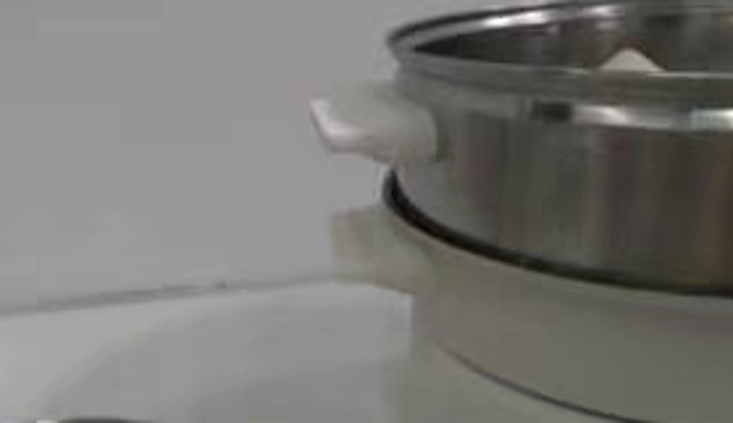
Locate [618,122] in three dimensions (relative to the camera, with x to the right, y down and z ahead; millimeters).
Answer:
(81, -28, 292)

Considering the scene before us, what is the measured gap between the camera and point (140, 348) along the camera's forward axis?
602 millimetres

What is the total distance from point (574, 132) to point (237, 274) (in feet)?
1.451

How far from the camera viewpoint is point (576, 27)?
1.696 feet

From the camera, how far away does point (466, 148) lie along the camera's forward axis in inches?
13.35

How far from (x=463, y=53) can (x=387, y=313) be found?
231 millimetres

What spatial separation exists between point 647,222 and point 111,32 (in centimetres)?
45.7

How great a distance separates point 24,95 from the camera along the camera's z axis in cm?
63.4

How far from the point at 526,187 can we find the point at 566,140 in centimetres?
2.4

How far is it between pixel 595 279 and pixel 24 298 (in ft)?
1.667

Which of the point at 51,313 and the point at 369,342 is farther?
the point at 51,313

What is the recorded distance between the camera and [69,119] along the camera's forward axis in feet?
2.112

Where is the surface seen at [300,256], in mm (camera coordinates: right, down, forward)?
(-55, 38, 707)

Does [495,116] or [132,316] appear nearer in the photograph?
[495,116]

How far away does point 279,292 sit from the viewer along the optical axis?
2.263 ft

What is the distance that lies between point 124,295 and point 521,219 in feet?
1.458

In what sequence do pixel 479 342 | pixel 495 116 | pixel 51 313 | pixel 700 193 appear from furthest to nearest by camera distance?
pixel 51 313, pixel 479 342, pixel 495 116, pixel 700 193

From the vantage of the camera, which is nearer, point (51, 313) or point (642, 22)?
point (642, 22)

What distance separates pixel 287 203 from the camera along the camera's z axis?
2.275ft

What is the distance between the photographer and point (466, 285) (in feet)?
1.160

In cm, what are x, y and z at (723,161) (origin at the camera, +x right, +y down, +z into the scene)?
(11.1, -1.5, 28.3)

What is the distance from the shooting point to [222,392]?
0.536m

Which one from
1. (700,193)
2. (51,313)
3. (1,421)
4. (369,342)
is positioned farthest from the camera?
(51,313)
